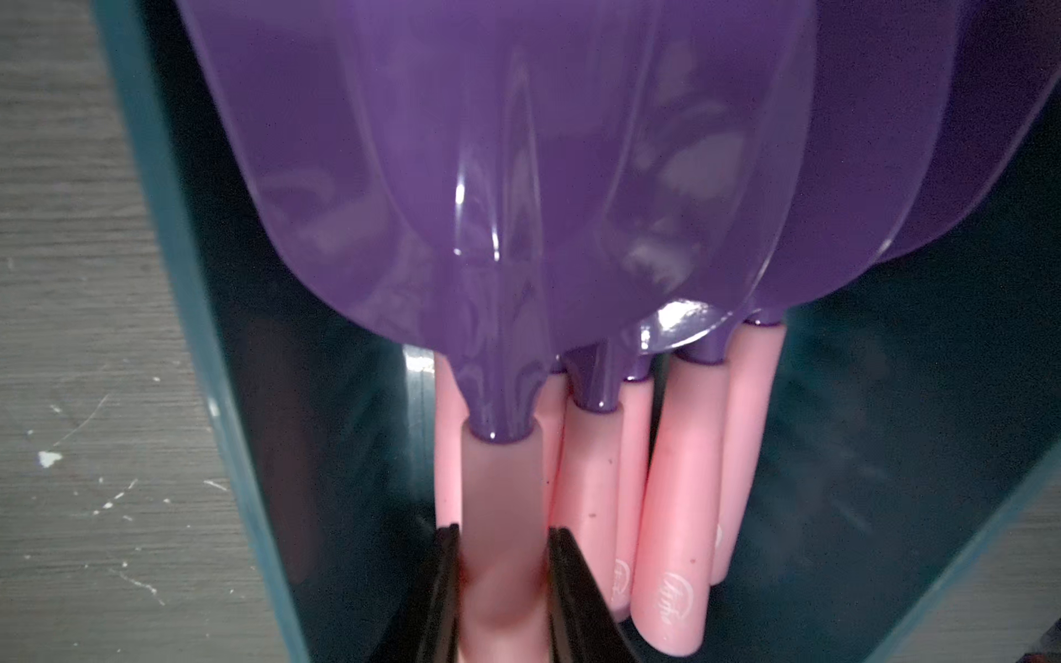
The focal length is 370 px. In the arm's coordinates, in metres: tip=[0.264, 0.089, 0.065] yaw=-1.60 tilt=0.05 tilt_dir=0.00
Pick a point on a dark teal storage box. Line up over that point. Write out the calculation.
Dark teal storage box: at (912, 447)
Going straight down, the gripper lands at: (513, 546)
Gap right in the image ~ 0.102 m
Gap up in the image ~ 0.022 m
Image right, in the arm's axes = (cos(yaw), sin(yaw)) = (cos(-1.60), sin(-1.60)) = (-0.029, -1.000)
Image up, in the arm's axes = (-sin(yaw), cos(yaw)) = (1.000, -0.029)
Move = gap right * image right + gap up * image up = 0.102 * (-0.029, -1.000) + 0.022 * (1.000, -0.029) = (0.019, -0.103) m
Target = tip + move = (0.264, 0.089) + (0.019, -0.103) = (0.283, -0.014) m
Distance to move = sqrt(0.019**2 + (-0.103)**2) = 0.105 m
Lined up to begin with (within 0.02 m)? 0.105 >= 0.02, so no
